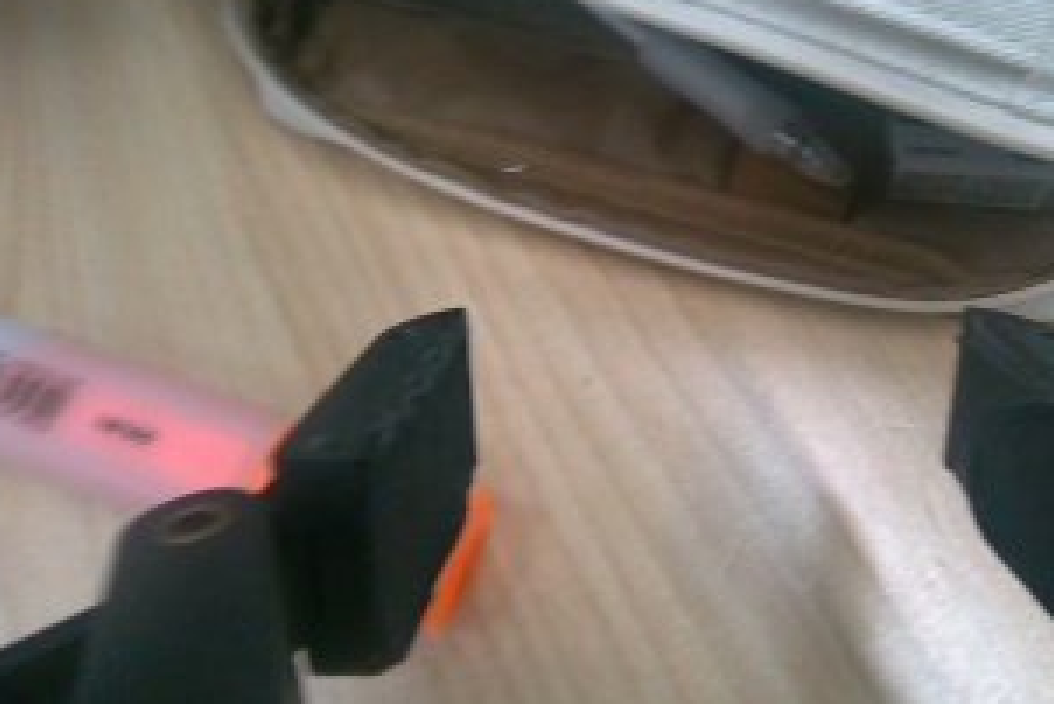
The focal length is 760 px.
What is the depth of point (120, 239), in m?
0.175
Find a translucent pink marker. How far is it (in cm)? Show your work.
Location: (15, 394)
Edges: (68, 478), (110, 359)
Apparent size = √((110 − 68)² + (478 − 359)²) = 126 px
Physical size ≈ 2.3 cm
Distance from the camera = focal length × physical size ÷ apparent size = 760 × 2.3 ÷ 126 = 13.9 cm
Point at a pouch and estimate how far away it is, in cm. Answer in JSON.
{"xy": [1041, 57], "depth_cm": 11.2}
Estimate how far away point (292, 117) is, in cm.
17.7
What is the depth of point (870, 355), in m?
0.154
